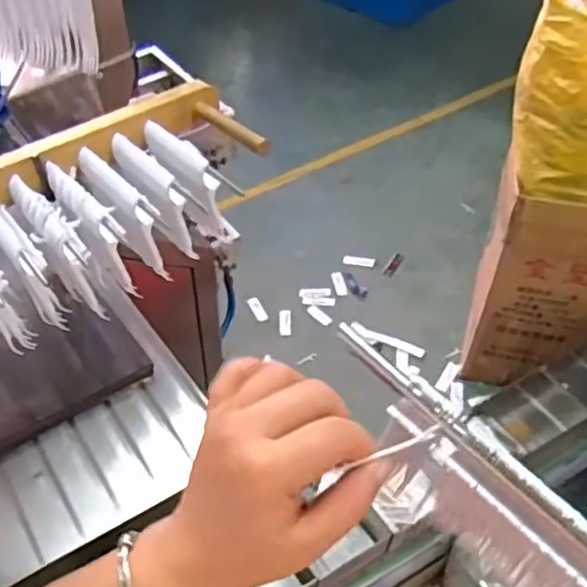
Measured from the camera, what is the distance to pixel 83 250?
0.429m

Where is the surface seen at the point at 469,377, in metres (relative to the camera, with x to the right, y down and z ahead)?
(0.436, 0.225, 1.743)

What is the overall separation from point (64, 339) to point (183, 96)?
21.0 centimetres

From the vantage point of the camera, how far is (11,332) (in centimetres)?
42.4

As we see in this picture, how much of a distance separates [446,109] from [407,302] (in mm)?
1025

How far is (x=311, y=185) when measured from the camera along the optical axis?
2270 millimetres

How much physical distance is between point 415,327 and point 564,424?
0.650 meters

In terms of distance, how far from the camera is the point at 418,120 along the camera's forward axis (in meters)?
2.622

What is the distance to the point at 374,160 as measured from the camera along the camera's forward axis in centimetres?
242.5

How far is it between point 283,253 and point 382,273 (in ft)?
0.971

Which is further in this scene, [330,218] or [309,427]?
[330,218]

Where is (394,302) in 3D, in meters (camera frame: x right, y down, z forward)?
(0.277, 0.041, 1.974)

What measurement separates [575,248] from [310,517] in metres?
1.280

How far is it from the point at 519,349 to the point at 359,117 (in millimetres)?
1296

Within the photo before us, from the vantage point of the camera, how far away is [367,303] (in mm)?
1960

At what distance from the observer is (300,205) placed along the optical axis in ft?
7.153

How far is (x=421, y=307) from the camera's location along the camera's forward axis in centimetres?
195.6

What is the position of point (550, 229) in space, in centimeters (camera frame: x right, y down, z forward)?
(49.3, -11.0, 142.3)

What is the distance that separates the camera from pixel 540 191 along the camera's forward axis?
1.395 m
